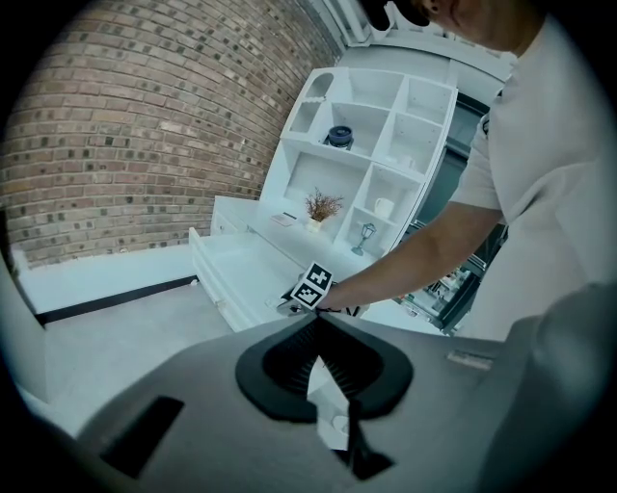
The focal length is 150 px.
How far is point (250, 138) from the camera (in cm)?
87.4
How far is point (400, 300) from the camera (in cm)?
120.3
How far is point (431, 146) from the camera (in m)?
0.656
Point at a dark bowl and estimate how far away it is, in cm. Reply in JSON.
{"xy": [337, 136], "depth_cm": 78.2}
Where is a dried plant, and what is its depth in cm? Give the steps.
Position in the image: (321, 206)
Edges: (306, 201), (338, 212)
Size in pixels = √((338 − 306)² + (212 − 201)²) = 34 px
True size ≈ 19.9 cm
Distance from the camera = focal length × true size / size in pixels = 150 × 19.9 / 34 = 87.8 cm
